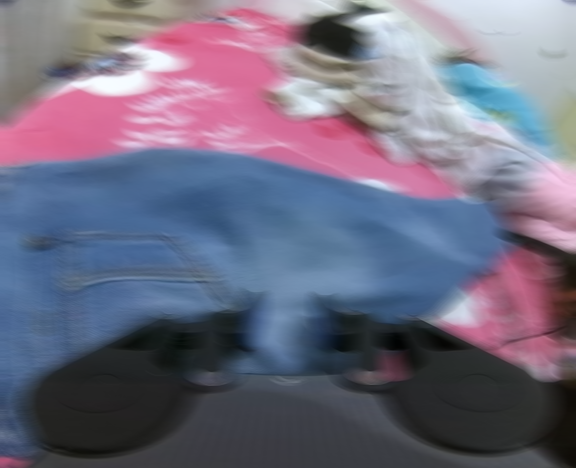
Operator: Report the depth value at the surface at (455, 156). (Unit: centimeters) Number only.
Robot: 54.4
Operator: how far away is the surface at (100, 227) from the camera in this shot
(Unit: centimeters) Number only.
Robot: 12.5
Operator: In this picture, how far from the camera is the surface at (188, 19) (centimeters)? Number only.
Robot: 83.5
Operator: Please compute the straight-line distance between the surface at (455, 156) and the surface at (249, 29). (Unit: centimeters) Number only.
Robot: 69.8
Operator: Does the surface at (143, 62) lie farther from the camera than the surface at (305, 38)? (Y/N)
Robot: N
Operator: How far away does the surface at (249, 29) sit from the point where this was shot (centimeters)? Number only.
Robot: 64.9
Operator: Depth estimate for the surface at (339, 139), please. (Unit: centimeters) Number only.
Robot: 40.3
